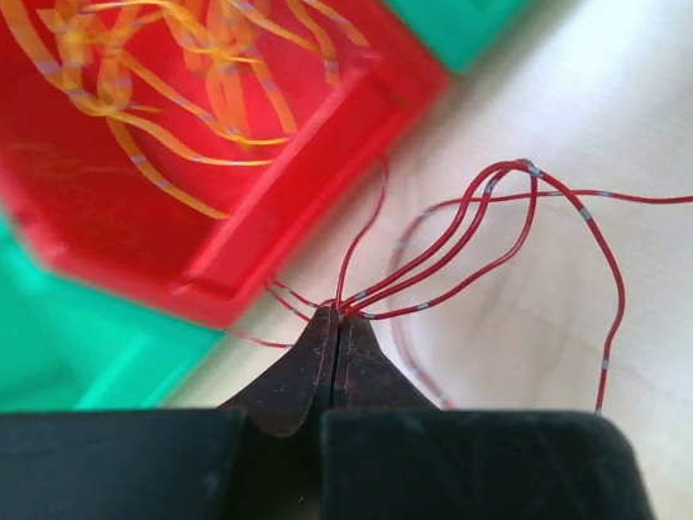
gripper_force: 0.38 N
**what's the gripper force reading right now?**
0.38 N

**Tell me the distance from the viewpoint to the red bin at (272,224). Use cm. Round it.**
around 17cm

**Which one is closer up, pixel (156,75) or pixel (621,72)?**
pixel (621,72)

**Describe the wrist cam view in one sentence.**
A dark gripper pinches a bunch of thin red wires with pale markings over a light surface, next to a red bin holding yellow-orange wires and some green plastic.

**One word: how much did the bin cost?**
Unknown

